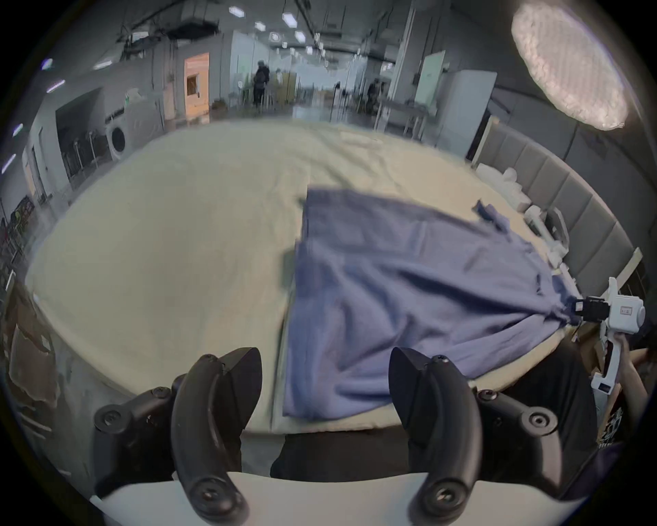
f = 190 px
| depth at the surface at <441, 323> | 187 mm |
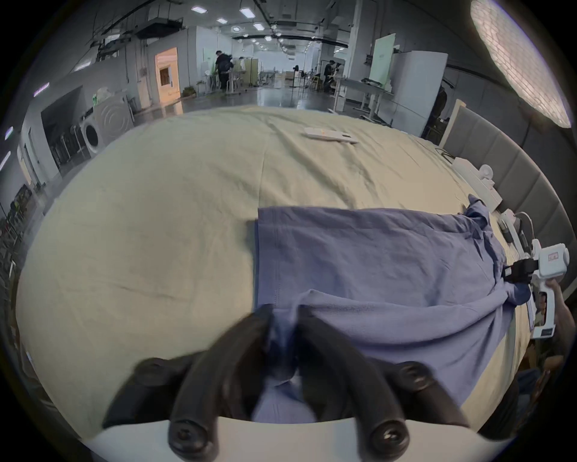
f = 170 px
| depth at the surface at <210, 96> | 3687 mm |
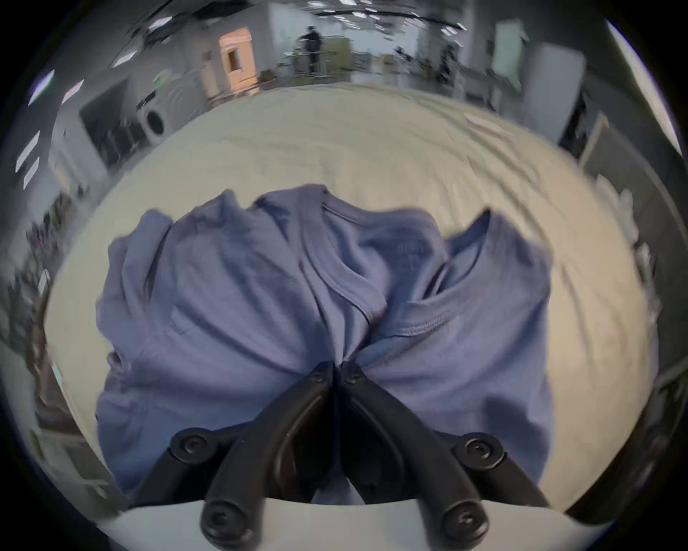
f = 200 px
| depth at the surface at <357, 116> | 309 mm |
